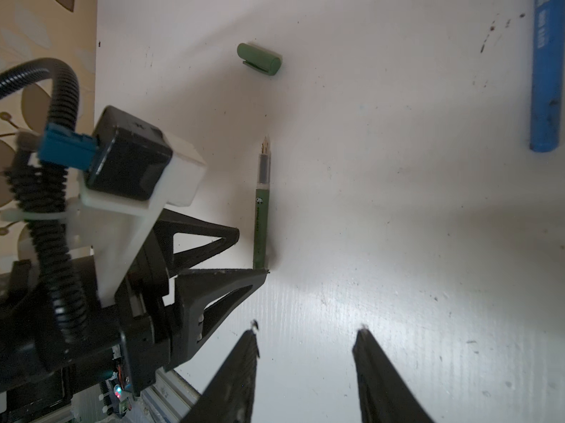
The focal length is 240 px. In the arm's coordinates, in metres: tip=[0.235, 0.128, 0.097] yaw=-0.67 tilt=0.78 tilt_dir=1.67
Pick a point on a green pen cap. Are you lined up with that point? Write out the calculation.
Green pen cap: pixel (260, 59)
Going straight down, the gripper lands at: (376, 290)
Offset right in the image ≈ -0.102 m
Offset up in the image ≈ 0.191 m
Image right, in the arm's axes = (cos(yaw), sin(yaw)) = (cos(-0.67), sin(-0.67)) = (0.784, -0.621)
Image up, in the arm's axes = (-sin(yaw), cos(yaw)) = (0.621, 0.784)
Move = offset right × image right + offset up × image up = -0.102 × (0.784, -0.621) + 0.191 × (0.621, 0.784) = (0.039, 0.213) m
New position = tip + move = (0.235, 0.128) + (0.039, 0.213) = (0.274, 0.341) m
Distance to move = √(0.039² + 0.213²) = 0.217 m
Lined up (within 0.02 m)? 0.217 ≥ 0.02, so no
